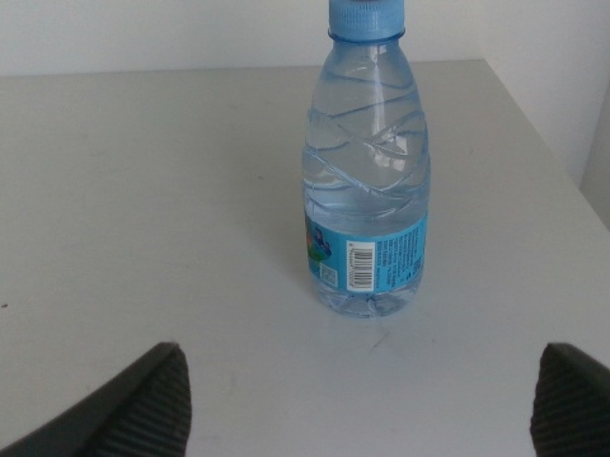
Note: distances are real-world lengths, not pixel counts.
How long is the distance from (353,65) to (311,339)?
0.147m

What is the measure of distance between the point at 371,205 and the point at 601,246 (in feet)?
0.624

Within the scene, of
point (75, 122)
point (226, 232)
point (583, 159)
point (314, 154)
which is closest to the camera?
point (314, 154)

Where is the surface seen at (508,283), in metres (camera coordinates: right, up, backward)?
(0.123, -0.033, -0.341)

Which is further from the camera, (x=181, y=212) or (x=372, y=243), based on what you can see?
(x=181, y=212)

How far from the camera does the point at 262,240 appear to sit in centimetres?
38.1

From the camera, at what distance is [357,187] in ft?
0.870

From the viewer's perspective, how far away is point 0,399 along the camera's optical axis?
286 mm

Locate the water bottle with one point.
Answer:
[365,165]

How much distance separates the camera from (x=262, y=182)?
1.437ft

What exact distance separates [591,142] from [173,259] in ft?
1.865

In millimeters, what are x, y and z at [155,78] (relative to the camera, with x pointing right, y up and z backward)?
(-154, 155, -604)

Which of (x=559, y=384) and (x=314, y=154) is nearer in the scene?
(x=559, y=384)

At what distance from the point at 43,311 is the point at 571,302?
30.1 cm

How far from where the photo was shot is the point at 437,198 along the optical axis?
41.6cm

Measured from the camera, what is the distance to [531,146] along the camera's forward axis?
47.3 cm

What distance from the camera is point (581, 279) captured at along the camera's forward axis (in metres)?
0.343

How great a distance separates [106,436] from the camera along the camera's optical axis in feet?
0.272
